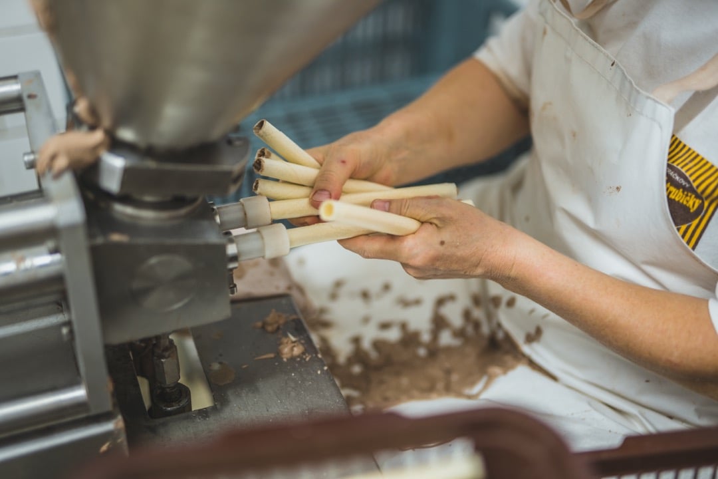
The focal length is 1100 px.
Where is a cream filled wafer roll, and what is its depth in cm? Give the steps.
Pixel: (359, 199)
Edges: (270, 210), (456, 187)
Apparent size = sqrt((456 - 270)^2 + (210 - 187)^2) = 187 px
Actual size: about 15.2 cm
Distance from the camera = focal length * actual size / apparent size = 1100 * 15.2 / 187 = 89.4 cm
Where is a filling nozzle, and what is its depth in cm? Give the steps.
Pixel: (243, 213)
Edges: (215, 218), (269, 209)
Apparent size = sqrt((269 - 215)^2 + (218 - 209)^2) = 55 px
Actual size: about 4.1 cm
Distance from the camera = focal length * actual size / apparent size = 1100 * 4.1 / 55 = 82.0 cm
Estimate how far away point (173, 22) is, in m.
0.62
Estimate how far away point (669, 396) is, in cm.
94.1
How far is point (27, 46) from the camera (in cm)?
127.6
